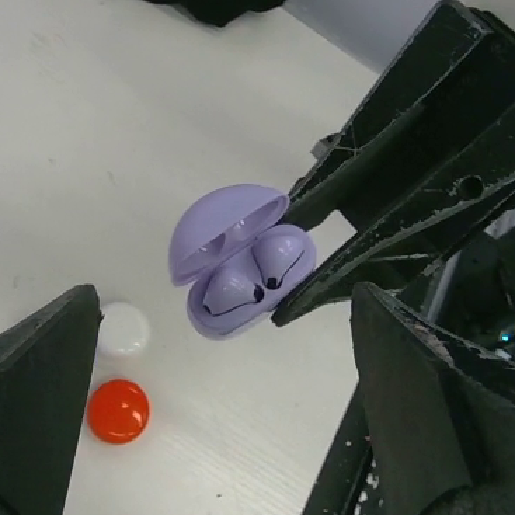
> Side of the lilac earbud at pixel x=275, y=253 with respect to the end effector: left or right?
Right.
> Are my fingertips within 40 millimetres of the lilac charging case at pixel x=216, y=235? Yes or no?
Yes.
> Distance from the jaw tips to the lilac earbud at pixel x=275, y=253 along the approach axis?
Around 0.027 metres.
